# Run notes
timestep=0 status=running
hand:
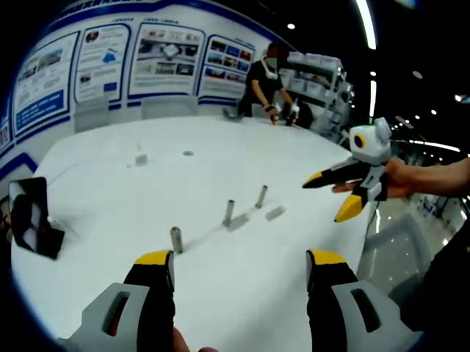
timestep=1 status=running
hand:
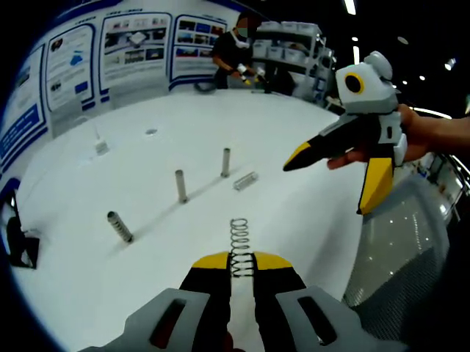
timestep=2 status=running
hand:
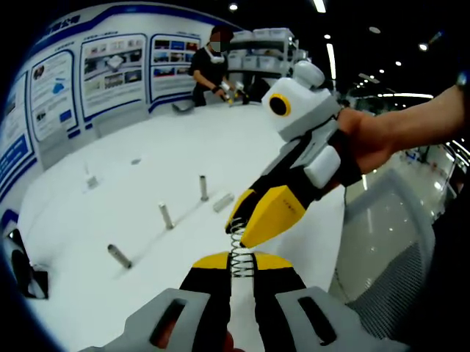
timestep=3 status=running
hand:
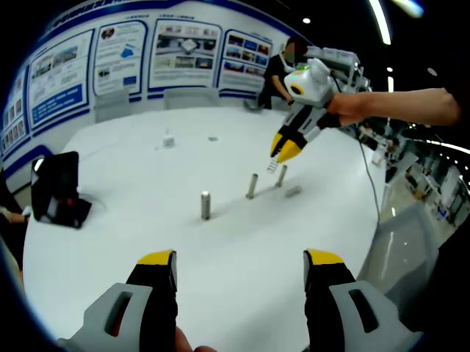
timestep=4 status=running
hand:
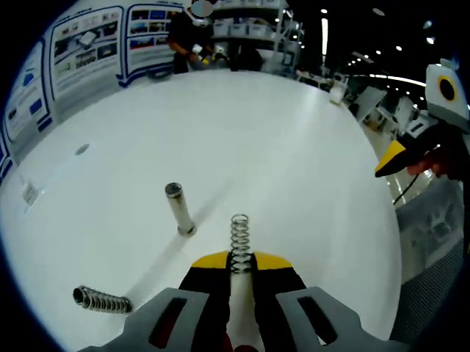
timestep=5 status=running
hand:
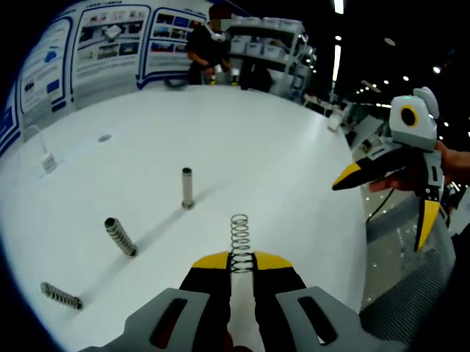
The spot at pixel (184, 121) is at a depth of 408 millimetres.
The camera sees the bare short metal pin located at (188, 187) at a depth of 172 millimetres.
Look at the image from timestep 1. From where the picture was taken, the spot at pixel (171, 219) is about 210 millimetres away.
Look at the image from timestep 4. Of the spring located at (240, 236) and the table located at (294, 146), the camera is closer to the spring.
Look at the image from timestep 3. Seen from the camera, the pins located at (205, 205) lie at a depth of 246 millimetres.
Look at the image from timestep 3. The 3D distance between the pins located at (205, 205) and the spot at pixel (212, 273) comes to 108 millimetres.
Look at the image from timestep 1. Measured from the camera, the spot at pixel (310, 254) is 188 millimetres away.
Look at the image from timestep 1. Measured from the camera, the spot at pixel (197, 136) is 414 millimetres away.
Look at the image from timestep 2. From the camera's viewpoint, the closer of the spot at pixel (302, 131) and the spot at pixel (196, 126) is the spot at pixel (302, 131).
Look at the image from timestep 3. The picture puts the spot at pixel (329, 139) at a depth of 949 millimetres.
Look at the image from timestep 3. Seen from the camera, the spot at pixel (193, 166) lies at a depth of 398 millimetres.
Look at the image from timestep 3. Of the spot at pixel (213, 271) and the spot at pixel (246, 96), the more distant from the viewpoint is the spot at pixel (246, 96).
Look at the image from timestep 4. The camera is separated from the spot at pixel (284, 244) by 131 millimetres.
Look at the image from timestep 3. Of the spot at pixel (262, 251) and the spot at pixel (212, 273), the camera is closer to the spot at pixel (212, 273).
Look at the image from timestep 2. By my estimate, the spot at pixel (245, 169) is 426 millimetres from the camera.
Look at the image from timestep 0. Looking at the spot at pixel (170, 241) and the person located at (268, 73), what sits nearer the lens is the spot at pixel (170, 241).
